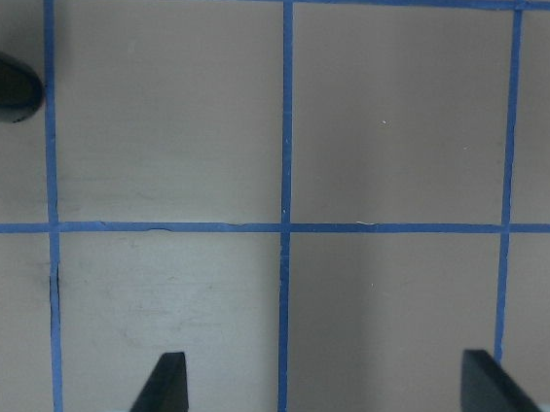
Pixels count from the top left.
How far from the surface at x=442, y=75 is the surface at x=404, y=107?
5.3 centimeters
Estimate the real-world distance between the surface at x=404, y=34 and the surface at x=203, y=71.
About 21.2 centimeters, straight-line.
The surface at x=144, y=247 is how far from the camera?
Close to 47.9 centimeters.
